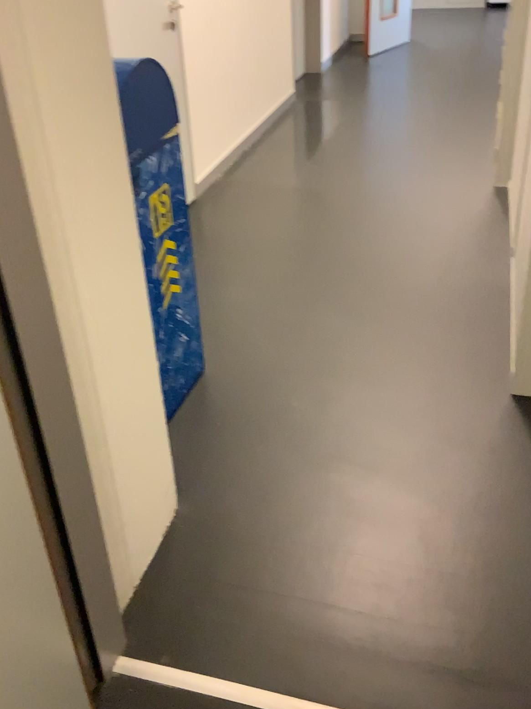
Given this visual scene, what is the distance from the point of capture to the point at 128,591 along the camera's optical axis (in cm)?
172

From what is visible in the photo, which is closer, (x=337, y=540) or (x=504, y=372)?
(x=337, y=540)

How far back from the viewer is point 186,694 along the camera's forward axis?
1.55 meters

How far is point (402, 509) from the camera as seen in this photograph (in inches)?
78.6

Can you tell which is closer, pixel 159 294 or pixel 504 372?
pixel 159 294

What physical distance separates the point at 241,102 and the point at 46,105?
3.69 m

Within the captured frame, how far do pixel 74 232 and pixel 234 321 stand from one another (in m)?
1.62

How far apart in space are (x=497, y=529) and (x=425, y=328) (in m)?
1.06

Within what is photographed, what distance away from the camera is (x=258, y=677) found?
1.58 meters

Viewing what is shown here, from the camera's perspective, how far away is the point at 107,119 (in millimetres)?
1373

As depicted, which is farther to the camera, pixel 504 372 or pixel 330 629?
pixel 504 372

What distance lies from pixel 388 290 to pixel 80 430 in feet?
6.48

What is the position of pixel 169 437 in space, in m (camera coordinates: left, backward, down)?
(0.30, -2.26, 0.26)

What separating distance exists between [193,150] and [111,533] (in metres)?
2.99

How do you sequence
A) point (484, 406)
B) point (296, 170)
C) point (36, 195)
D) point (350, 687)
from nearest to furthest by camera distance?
point (36, 195) < point (350, 687) < point (484, 406) < point (296, 170)

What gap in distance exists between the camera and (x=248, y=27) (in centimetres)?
465

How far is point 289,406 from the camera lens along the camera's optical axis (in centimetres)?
242

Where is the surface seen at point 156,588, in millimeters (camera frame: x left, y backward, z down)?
(268, -1784, 570)

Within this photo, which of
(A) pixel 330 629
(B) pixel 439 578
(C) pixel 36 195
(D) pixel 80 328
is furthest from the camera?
(B) pixel 439 578

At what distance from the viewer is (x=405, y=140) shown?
4902 mm

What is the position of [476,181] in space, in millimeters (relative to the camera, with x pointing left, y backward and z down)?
(-1211, -4157, -991)

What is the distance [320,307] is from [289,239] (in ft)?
2.44

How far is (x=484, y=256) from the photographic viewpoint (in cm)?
333
